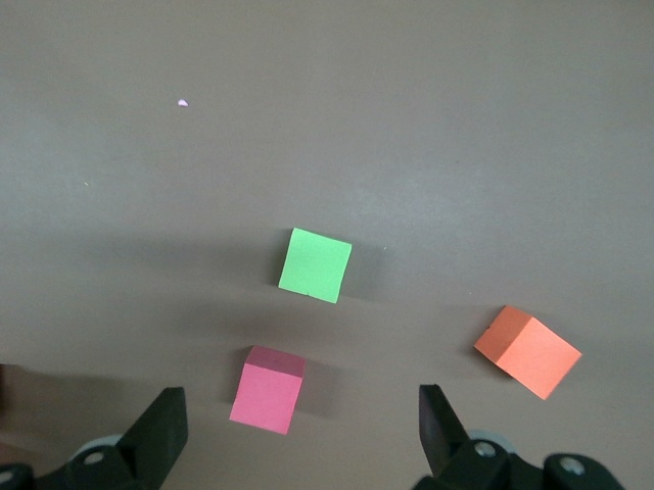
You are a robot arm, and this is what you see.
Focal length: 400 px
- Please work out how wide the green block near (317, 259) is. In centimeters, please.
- Approximately 5.6 cm.
